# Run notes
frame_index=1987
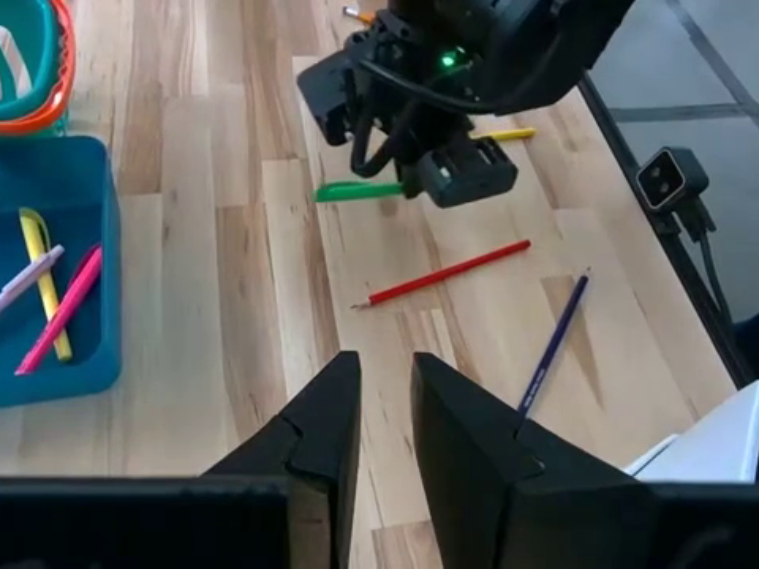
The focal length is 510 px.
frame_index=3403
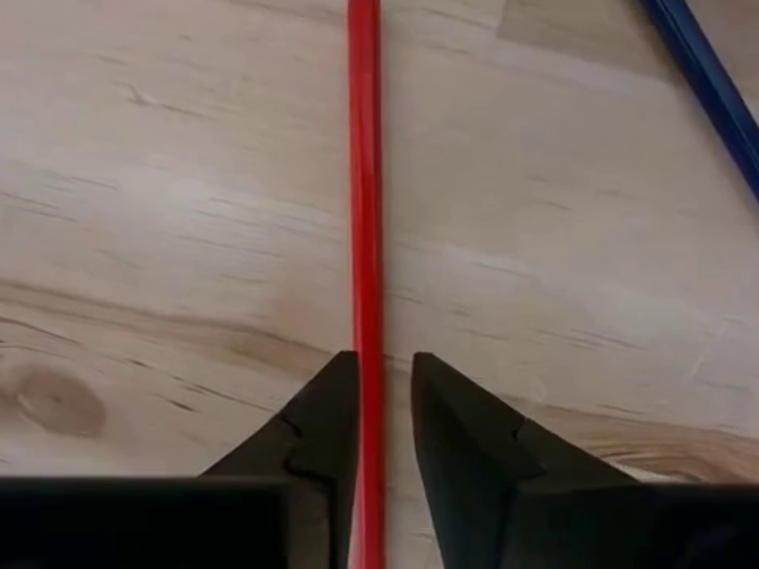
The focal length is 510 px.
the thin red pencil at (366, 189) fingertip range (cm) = 4.6
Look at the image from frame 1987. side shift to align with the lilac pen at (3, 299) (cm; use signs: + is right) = -25.6
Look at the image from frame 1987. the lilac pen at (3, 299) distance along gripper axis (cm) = 24.2
